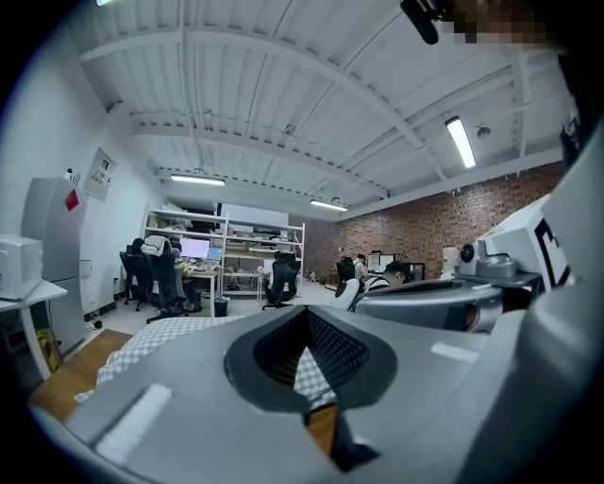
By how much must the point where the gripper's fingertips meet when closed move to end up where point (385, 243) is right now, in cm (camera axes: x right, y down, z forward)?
(224.4, 9.7, 361.1)

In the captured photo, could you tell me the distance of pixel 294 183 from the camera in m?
3.25

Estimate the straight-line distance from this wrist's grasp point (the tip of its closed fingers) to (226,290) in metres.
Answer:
3.47

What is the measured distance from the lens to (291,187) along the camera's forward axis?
340.2 cm

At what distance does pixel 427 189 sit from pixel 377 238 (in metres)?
1.90

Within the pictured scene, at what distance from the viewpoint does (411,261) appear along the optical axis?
3014 mm

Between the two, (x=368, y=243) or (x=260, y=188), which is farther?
(x=368, y=243)

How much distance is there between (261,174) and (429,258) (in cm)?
416.7

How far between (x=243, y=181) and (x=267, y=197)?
0.94 m

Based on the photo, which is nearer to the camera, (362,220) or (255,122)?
(255,122)

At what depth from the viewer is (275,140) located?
2101 mm

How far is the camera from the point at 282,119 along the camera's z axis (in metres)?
1.73

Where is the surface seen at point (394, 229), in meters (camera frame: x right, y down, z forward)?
(2.410, -0.240, 3.535)

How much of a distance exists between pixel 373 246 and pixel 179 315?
461.0 centimetres

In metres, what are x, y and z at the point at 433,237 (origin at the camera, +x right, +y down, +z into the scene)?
(2.920, -0.007, 2.623)

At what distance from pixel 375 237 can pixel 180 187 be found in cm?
534.6

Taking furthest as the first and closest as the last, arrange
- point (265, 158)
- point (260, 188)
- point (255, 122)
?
point (260, 188) > point (265, 158) > point (255, 122)

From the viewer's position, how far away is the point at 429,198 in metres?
2.72

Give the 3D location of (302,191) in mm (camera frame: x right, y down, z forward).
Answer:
(-71, -1213, 3621)

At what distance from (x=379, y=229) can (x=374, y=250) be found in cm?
63.8

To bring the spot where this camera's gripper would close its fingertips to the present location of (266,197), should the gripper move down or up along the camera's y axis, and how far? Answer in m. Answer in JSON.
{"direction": "up", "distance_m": 1.198}

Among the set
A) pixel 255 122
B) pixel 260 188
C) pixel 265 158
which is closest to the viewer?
pixel 255 122

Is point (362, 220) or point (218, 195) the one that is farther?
point (362, 220)

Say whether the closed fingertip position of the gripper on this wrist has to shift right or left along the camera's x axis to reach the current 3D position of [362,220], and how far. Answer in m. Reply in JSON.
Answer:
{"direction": "right", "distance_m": 1.882}

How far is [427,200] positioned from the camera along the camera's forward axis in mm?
2764

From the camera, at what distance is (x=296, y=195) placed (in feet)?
12.01

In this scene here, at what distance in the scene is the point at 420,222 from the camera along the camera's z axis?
291.8cm
